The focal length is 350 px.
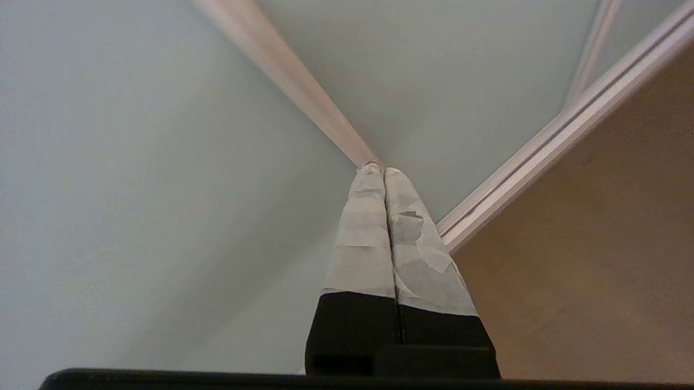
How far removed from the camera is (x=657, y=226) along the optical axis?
722mm

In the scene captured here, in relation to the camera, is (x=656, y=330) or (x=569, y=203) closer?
(x=656, y=330)

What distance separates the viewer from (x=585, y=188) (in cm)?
80.0

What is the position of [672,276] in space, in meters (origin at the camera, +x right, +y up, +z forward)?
(0.642, -0.160, 0.686)

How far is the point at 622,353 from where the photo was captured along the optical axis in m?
0.678

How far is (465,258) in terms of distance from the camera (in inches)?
33.14

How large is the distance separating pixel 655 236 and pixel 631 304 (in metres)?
0.153

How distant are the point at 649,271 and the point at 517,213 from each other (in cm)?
27.0

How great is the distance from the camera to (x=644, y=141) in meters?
0.787

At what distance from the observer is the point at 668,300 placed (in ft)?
2.215

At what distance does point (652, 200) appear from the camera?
0.747m

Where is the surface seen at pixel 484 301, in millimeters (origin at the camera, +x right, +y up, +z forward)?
(309, -242, 795)

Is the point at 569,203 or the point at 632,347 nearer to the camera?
the point at 632,347

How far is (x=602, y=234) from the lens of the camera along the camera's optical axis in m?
0.757

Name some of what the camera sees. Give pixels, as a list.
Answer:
- door panel (136, 163)
- light frame strip (287, 71)

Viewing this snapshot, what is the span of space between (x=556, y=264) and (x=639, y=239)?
0.555ft

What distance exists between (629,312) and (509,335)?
234 millimetres
